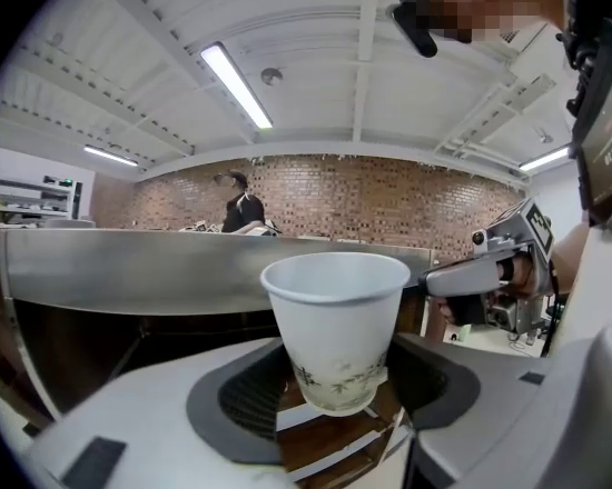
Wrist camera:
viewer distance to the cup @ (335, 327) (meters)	0.066
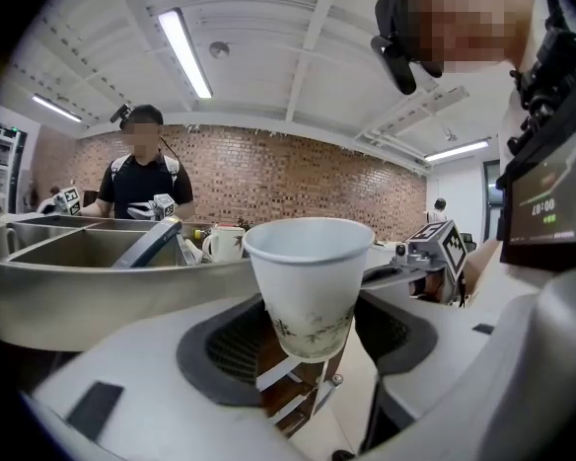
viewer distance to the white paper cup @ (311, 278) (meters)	0.059
